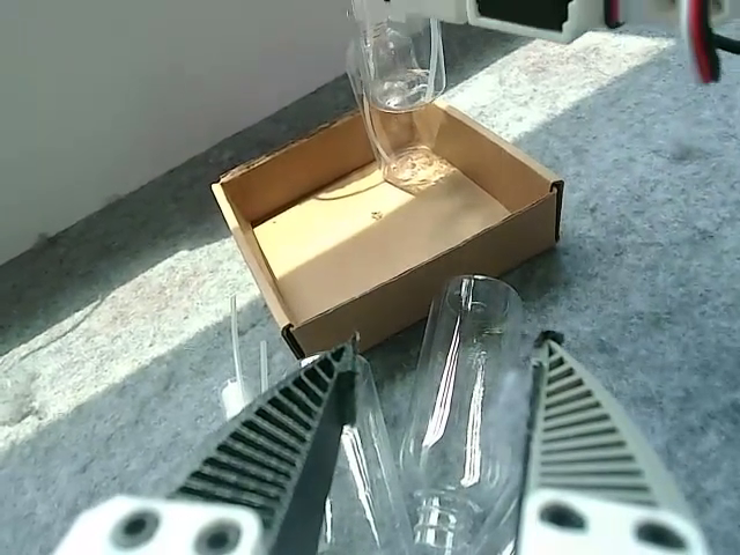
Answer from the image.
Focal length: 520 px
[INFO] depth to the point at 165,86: 41.3 cm.
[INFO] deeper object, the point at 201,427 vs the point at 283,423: The point at 201,427.
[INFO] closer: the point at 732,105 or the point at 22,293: The point at 732,105.
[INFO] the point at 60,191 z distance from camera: 41.3 cm.
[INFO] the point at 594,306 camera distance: 24.8 cm.
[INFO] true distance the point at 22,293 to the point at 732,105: 49.2 cm.
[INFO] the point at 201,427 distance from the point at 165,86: 28.3 cm.
